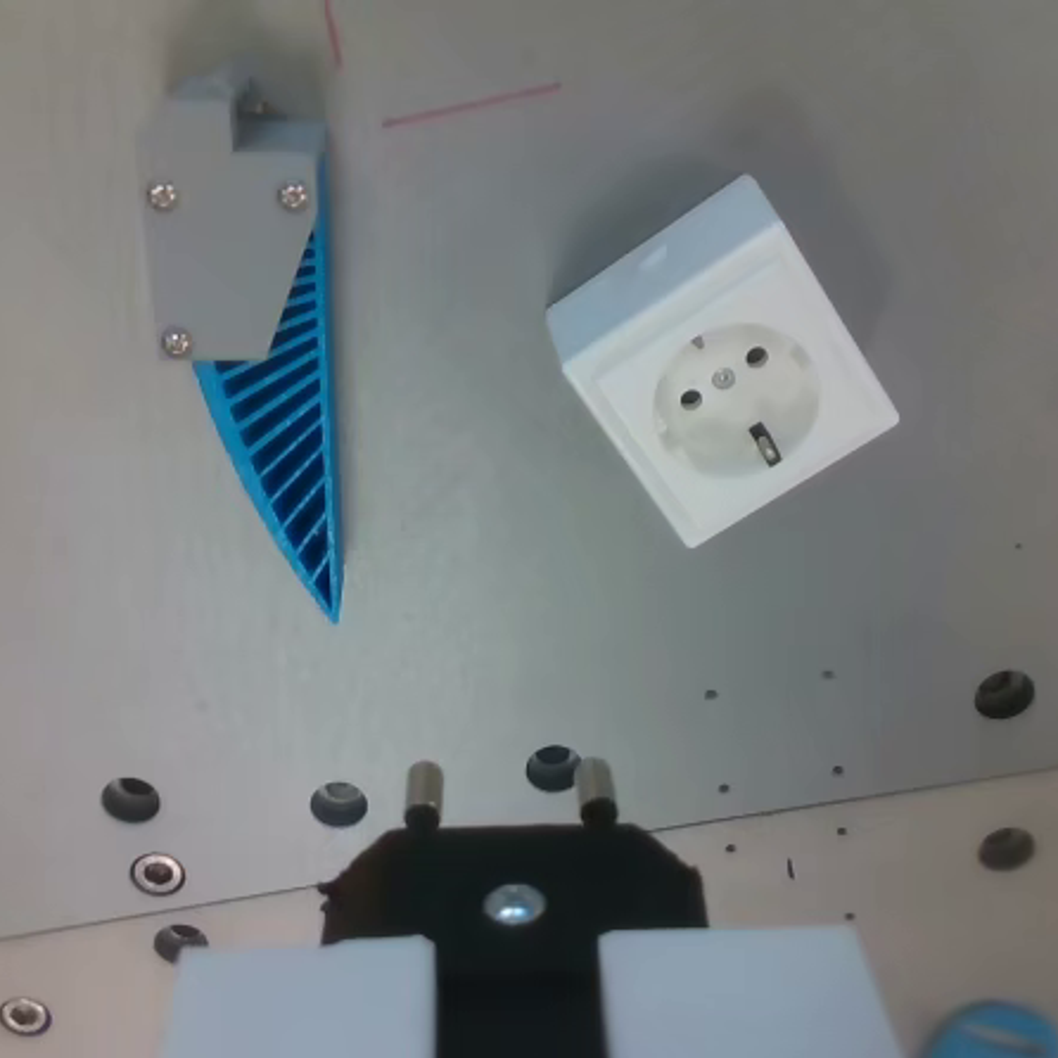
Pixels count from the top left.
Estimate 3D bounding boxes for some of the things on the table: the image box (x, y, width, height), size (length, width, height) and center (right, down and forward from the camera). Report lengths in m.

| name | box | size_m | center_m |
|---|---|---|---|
| white power socket | [548, 176, 351, 372] | [0.062, 0.060, 0.050] | [0.046, -0.044, 0.369] |

